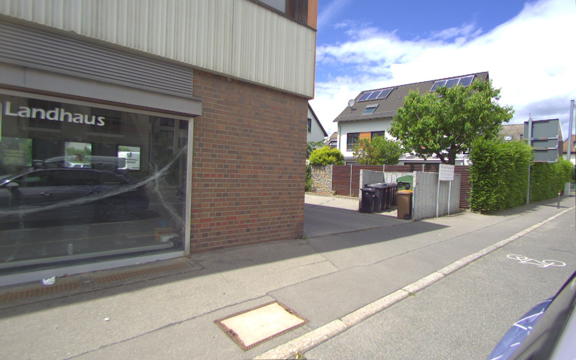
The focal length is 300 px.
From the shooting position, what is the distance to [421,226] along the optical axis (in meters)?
8.66

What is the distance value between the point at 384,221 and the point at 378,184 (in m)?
2.66

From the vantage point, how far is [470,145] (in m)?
13.1

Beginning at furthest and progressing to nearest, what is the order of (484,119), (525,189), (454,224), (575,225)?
(525,189) → (484,119) → (575,225) → (454,224)

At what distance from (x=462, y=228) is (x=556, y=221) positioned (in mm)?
5095

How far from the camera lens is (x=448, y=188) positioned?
11564mm

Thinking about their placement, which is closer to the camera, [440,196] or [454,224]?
[454,224]

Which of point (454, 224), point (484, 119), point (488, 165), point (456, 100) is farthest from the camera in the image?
point (484, 119)

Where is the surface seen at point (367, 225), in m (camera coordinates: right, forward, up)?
(2.33, 8.27, -1.32)

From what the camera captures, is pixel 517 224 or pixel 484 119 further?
pixel 484 119

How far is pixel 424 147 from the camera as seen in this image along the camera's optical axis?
1492 centimetres

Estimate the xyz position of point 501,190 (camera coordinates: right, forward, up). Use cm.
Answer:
(920, 1260, -59)

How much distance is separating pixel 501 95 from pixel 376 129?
14.8m

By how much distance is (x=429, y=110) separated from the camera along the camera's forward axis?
14476 millimetres

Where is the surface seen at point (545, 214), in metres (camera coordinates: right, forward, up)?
(11.18, 12.72, -1.55)

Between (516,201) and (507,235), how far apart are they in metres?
8.17

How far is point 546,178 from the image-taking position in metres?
18.8

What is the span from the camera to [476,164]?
40.4 ft

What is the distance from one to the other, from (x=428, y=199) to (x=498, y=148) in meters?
3.97

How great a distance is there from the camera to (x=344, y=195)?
686 inches

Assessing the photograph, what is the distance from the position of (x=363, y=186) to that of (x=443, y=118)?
5.51 metres

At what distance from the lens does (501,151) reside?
1209cm
